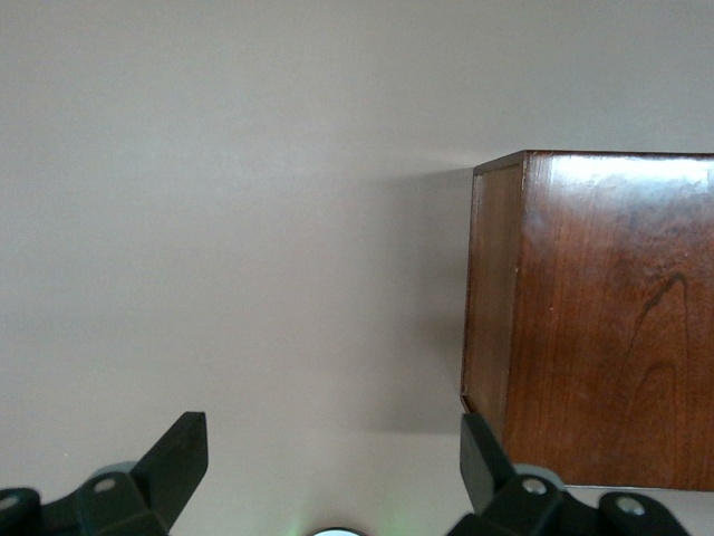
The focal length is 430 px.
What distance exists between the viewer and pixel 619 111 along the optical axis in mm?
596

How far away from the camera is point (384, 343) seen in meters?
0.658

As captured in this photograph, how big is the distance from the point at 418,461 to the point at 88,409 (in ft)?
1.760

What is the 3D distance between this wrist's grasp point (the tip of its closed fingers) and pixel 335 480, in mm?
599

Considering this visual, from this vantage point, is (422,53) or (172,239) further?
(172,239)

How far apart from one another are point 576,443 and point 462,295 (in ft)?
0.835

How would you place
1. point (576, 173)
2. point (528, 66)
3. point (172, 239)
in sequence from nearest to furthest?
point (576, 173), point (528, 66), point (172, 239)

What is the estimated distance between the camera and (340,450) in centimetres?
68.8

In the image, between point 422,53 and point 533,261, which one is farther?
point 422,53

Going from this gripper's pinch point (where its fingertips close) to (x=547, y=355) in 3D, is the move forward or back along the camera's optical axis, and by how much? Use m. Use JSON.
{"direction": "forward", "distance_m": 0.268}

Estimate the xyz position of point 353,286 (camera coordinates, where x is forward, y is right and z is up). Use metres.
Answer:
(0.645, -0.011, -0.020)

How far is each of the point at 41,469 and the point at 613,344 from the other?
863 millimetres

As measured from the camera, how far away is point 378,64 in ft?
1.952

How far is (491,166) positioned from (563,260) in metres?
0.164

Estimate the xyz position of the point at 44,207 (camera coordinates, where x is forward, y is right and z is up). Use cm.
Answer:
(64.0, -47.2, 9.8)

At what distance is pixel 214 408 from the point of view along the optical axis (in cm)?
68.3

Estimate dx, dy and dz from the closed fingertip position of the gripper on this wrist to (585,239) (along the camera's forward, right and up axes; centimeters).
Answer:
(24.9, 22.6, 9.4)

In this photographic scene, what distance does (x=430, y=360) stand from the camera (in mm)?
660

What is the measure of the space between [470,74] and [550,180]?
26.6 centimetres

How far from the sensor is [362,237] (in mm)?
633

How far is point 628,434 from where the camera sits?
443 millimetres

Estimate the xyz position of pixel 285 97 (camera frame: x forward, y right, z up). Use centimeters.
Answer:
(60.6, -10.6, 24.6)

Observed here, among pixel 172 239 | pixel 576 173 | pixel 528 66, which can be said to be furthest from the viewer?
pixel 172 239

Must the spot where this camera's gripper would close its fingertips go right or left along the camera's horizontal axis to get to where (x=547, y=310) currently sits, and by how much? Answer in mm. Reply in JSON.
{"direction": "right", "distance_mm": 194}

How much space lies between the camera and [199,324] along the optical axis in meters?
0.662

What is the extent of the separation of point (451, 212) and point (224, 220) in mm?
331
